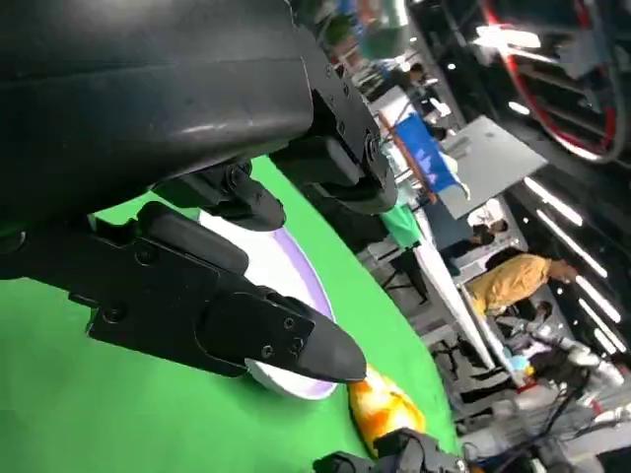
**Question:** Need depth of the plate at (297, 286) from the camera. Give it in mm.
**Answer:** 423

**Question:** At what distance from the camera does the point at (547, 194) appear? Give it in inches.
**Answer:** 218.1

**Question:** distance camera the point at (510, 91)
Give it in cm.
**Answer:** 585.2

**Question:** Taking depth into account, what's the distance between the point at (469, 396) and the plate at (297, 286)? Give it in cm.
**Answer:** 339.0

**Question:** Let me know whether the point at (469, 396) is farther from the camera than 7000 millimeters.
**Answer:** No

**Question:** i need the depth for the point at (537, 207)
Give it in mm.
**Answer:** 5578

